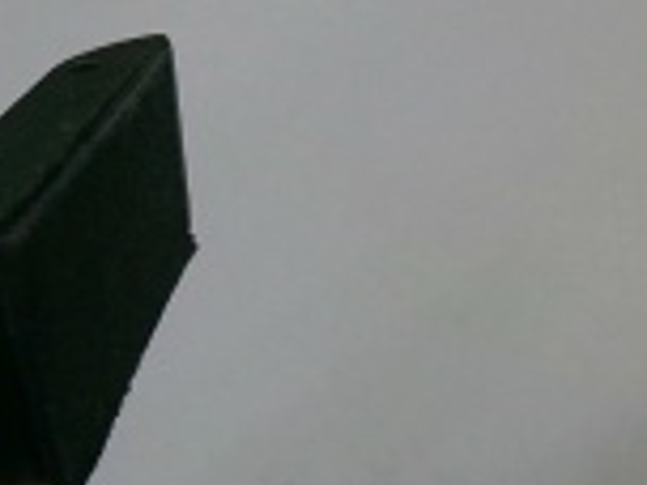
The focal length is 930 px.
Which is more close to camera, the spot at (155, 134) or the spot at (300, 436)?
spot at (155, 134)
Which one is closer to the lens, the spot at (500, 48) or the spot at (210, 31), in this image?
spot at (500, 48)
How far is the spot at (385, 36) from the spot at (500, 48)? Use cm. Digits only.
4.1
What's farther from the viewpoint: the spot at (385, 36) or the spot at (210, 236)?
spot at (385, 36)
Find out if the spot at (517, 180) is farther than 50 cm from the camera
No
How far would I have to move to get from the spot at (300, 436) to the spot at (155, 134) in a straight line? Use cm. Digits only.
11.8
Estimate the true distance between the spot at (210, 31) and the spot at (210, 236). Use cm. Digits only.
10.4
